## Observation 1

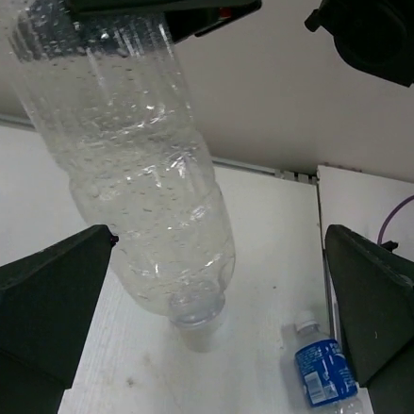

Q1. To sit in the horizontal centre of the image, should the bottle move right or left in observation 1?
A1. left

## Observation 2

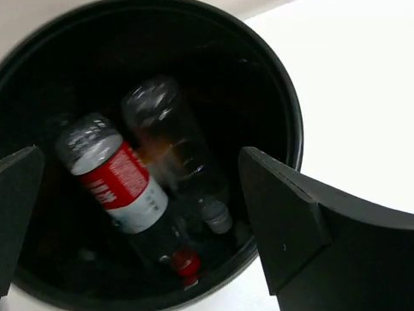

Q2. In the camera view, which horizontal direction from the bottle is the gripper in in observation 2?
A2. right

